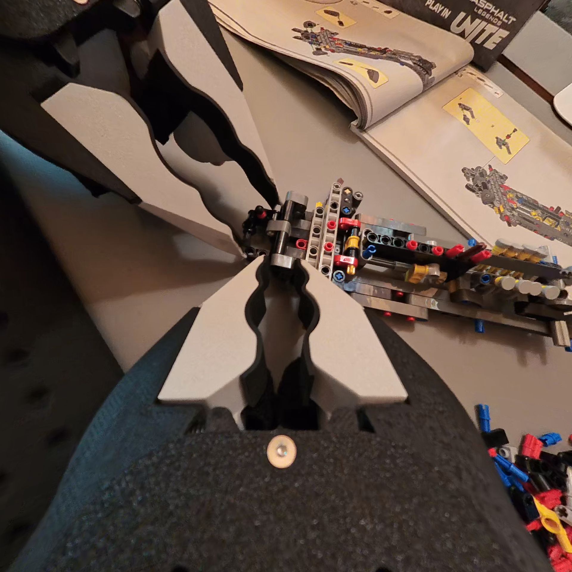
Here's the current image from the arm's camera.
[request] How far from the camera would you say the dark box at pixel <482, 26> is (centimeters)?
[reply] Looks like 25.8 centimeters.
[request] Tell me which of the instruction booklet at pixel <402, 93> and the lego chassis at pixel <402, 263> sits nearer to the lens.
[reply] Going with the lego chassis.
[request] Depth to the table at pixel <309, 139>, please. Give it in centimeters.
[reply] The camera is 21.0 centimeters from the table at pixel <309, 139>.
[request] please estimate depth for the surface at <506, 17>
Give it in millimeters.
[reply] Estimated at 245 millimeters.
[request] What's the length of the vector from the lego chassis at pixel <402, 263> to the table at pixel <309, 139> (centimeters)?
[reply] Close to 13.6 centimeters.
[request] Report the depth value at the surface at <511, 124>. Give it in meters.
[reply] About 0.250 meters.
